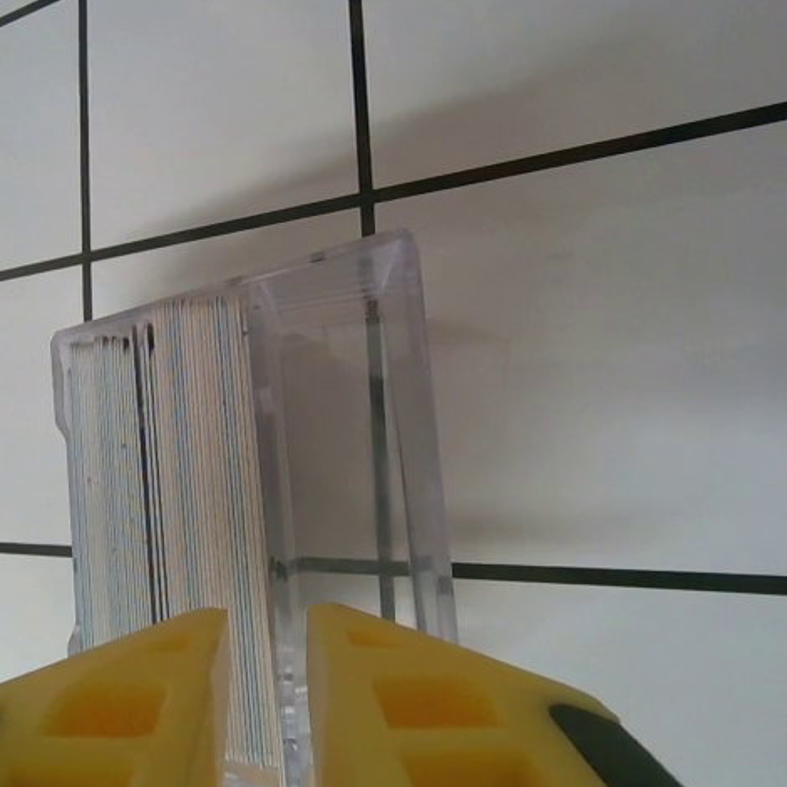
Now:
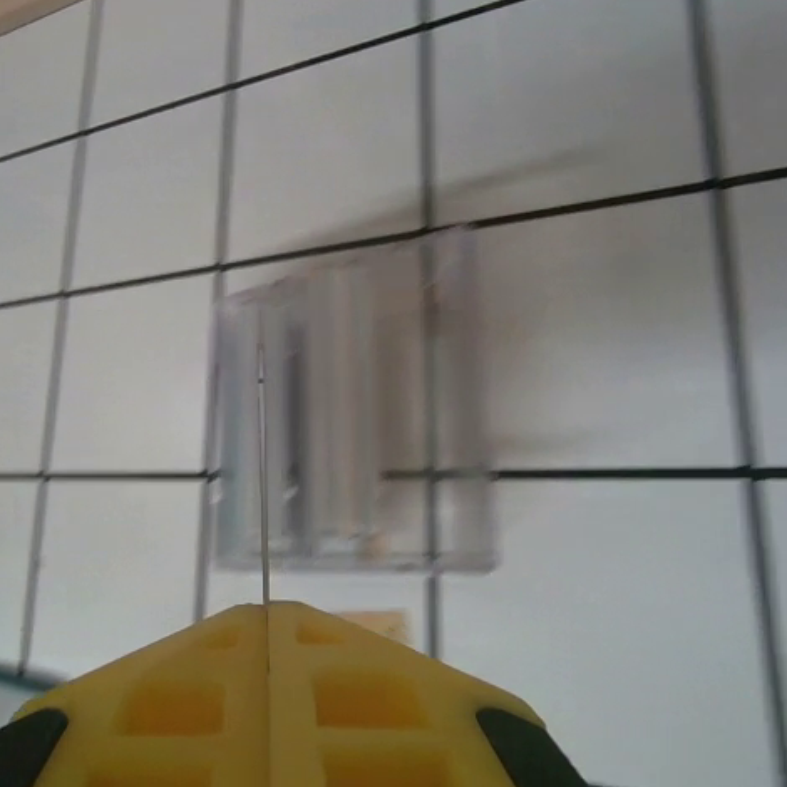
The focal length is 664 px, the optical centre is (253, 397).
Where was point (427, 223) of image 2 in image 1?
[363, 185]
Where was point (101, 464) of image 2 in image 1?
out of view
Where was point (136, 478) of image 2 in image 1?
[7, 550]
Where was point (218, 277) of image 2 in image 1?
[85, 271]
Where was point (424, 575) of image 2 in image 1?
hidden
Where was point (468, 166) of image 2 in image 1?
[420, 91]
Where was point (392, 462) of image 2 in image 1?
[331, 547]
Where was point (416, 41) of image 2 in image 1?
out of view
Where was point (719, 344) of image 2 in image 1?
out of view
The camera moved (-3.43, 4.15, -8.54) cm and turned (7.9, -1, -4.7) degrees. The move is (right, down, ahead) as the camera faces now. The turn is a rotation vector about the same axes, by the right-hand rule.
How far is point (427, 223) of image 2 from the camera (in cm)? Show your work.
Same point in image 1: (363, 185)
Lens distortion: small
With the camera's turn undone = (363, 185) rotated by (-7.9, 1, 4.7) degrees = (384, 291)
Disparity in y = 291 − 223 = 68 px
Pixels from centre = 291 − 397 = -106 px
Depth = (focal length × move down − pixels from centre × move ahead) / disparity = (664 × 4.15 − (-106) × (-8.54)) / 68 = (2755.6 − 905.24) / 68 = 1850.36 / 68 = 27.2 cm
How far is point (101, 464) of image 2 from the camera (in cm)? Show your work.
Same point in image 1: out of view, so can't triangulate
Estimated depth ≈ 32.7 cm
